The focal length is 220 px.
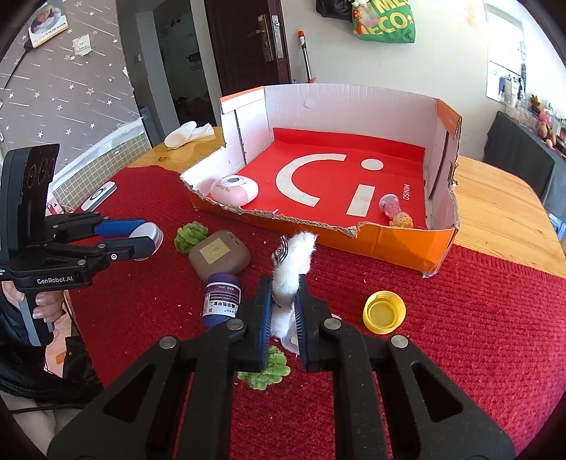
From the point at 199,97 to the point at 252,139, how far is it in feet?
14.758

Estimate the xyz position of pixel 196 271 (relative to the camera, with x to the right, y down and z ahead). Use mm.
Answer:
(-72, 39, 173)

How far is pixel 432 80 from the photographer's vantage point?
776 millimetres

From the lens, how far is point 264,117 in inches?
13.31

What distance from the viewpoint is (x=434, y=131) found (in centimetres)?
22.5

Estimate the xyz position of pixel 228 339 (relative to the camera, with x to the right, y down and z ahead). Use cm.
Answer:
(-1.9, 4.0, 6.9)

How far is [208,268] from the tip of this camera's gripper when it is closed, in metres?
0.071

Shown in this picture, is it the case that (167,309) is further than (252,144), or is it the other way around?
(252,144)

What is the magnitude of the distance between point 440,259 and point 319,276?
9.8 cm

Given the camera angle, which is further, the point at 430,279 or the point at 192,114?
the point at 192,114

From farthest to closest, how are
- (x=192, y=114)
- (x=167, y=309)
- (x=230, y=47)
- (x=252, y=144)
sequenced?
(x=192, y=114)
(x=230, y=47)
(x=252, y=144)
(x=167, y=309)

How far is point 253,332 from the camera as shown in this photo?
0.246ft

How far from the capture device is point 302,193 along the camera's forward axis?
0.815ft

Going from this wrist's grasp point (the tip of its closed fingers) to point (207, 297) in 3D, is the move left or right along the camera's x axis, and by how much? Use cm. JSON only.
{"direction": "left", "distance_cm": 5.2}

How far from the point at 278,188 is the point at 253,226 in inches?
2.62

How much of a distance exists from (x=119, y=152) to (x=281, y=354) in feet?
3.803

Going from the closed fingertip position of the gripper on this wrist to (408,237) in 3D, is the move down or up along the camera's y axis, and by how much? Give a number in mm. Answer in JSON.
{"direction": "up", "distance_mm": 29}

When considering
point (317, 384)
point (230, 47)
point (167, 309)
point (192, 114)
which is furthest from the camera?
point (192, 114)

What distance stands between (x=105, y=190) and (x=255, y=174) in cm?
34.2

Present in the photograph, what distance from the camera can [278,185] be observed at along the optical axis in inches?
10.52

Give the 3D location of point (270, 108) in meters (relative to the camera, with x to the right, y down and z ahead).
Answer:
(-0.019, -0.199, 0.333)

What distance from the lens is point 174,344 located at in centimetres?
6.3

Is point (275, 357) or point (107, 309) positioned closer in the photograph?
point (275, 357)

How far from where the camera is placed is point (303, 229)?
163 millimetres

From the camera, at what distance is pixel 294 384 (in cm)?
11.0

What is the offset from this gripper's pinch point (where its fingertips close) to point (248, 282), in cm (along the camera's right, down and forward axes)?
(-2.8, 1.0, 4.5)

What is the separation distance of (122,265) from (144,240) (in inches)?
3.77
